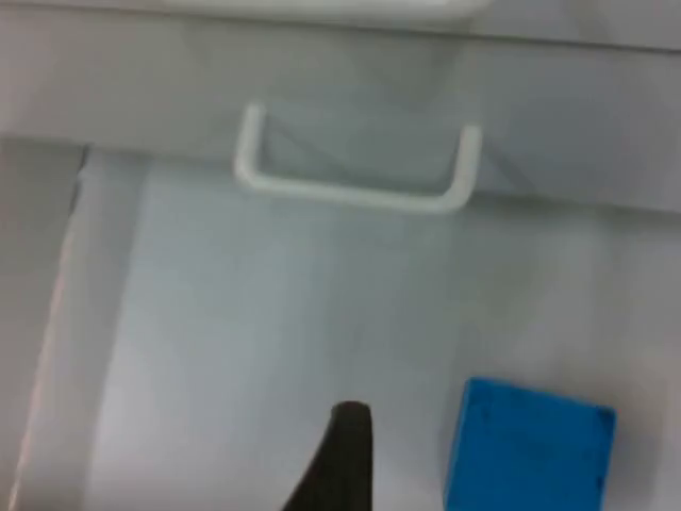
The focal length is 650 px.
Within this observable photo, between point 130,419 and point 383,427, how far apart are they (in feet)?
0.394

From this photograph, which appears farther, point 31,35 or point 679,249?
point 679,249

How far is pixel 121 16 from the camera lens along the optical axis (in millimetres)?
180

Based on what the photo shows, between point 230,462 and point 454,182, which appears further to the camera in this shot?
point 230,462

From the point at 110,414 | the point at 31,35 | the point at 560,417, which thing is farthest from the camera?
the point at 110,414

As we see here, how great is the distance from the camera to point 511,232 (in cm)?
31.2

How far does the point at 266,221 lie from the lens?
32.9 cm

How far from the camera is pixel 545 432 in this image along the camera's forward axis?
0.229 metres

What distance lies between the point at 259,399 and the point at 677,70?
0.722 ft

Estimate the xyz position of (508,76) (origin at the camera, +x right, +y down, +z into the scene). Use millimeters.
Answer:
(44, -52, 171)

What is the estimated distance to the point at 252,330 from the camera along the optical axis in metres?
0.319

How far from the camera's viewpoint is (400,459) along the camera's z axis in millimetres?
292

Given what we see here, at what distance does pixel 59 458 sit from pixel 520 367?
0.720 feet

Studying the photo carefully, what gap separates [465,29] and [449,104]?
0.026 meters

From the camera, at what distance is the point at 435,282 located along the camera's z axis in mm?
316

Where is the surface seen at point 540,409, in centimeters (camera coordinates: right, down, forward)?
(7.1, 4.8, 23.2)

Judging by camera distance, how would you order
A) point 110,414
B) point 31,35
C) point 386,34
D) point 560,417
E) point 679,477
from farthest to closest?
point 110,414, point 679,477, point 560,417, point 31,35, point 386,34

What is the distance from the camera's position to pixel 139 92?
0.208 m

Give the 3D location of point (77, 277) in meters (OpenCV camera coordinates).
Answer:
(-0.133, 0.002, 0.332)

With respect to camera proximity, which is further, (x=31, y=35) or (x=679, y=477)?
(x=679, y=477)

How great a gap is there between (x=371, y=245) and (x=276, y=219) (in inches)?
2.00

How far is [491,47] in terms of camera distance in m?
0.164

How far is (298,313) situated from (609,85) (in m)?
0.189
